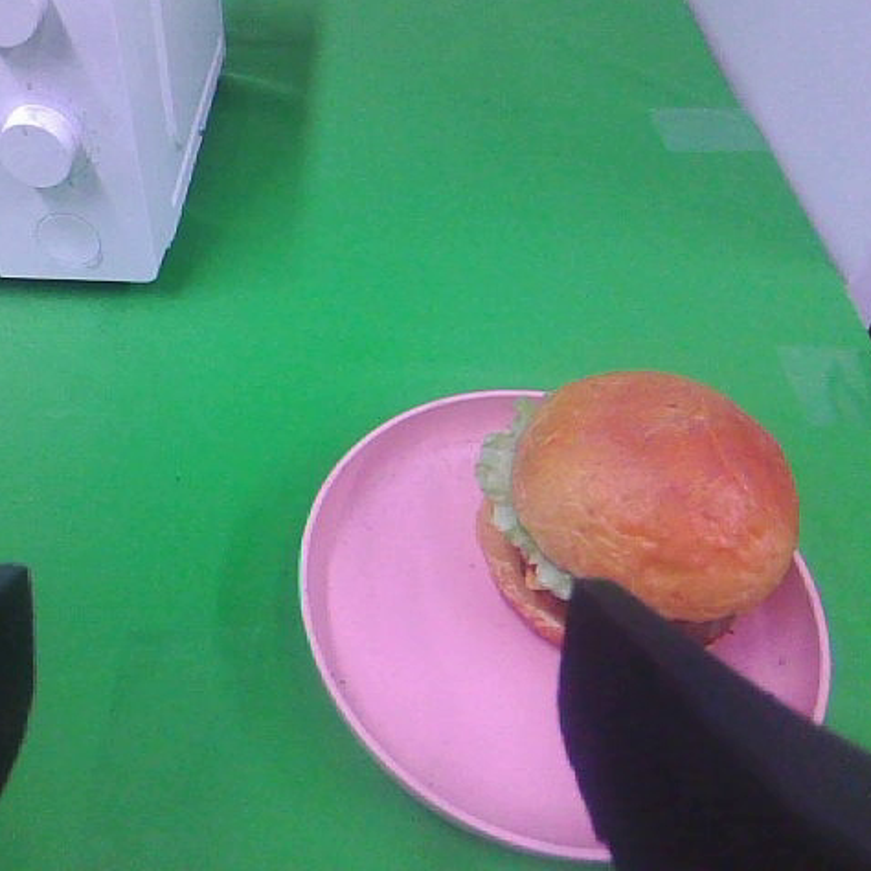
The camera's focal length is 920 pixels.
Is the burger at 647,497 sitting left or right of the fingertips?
right
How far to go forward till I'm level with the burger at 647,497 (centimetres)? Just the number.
16.4
